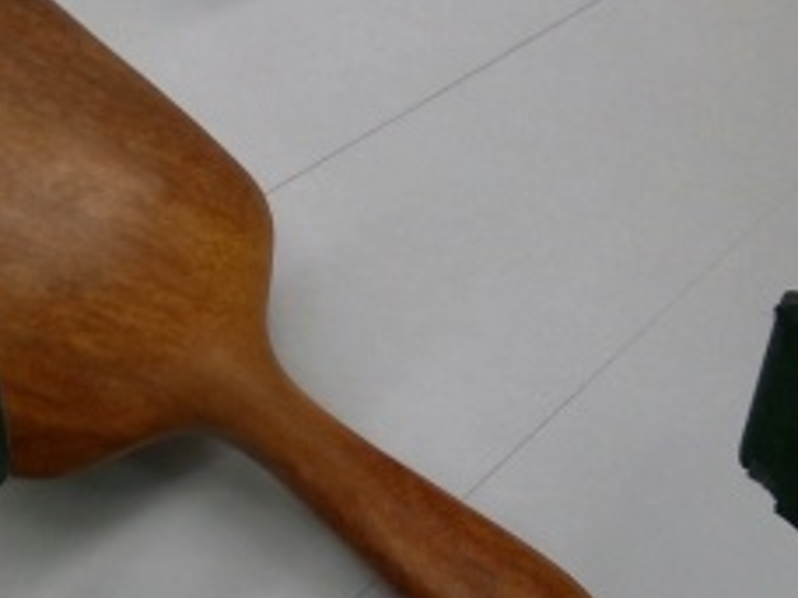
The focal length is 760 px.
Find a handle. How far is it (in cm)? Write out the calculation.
Location: (488, 589)
Endpoints: (385, 579), (456, 502)
Size in pixels = √((456 − 385)² + (579 − 502)²) = 105 px
Real size ≈ 2.2 cm
Depth = focal length × real size / size in pixels = 760 × 2.2 / 105 = 15.9 cm
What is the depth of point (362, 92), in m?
0.22
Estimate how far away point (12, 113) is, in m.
0.14
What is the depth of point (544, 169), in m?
0.23
